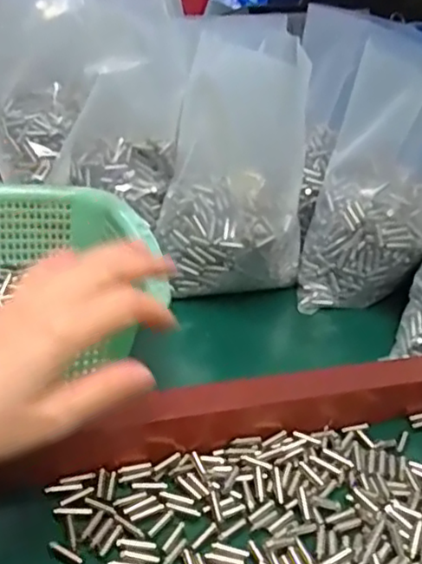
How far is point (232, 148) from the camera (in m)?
0.494
